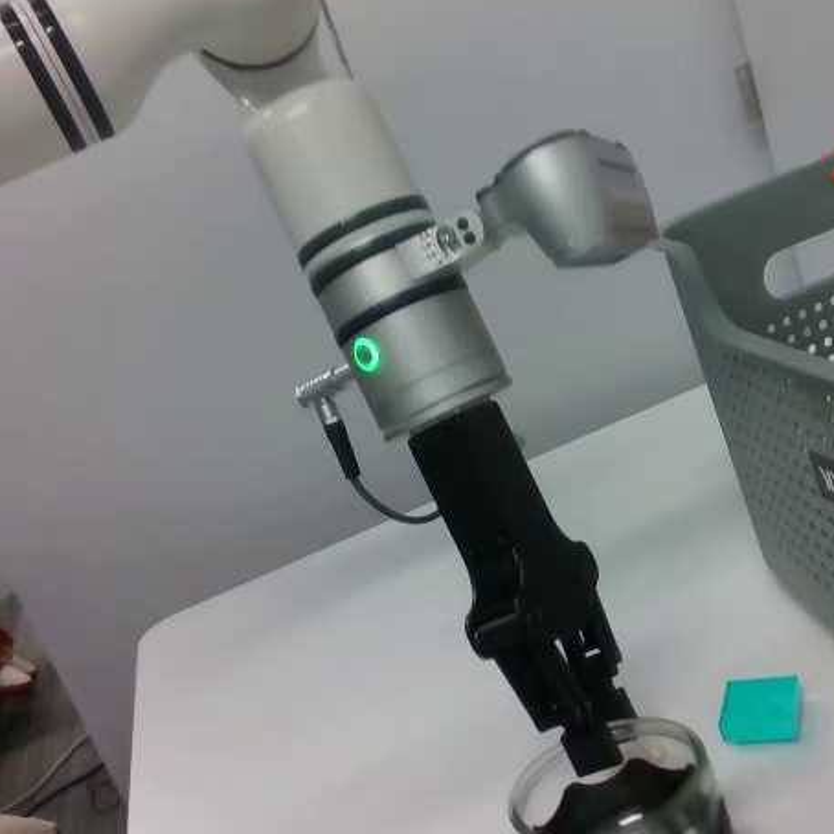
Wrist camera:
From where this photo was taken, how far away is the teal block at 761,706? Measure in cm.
Approximately 49.9 centimeters.

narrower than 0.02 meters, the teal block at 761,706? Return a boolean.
False

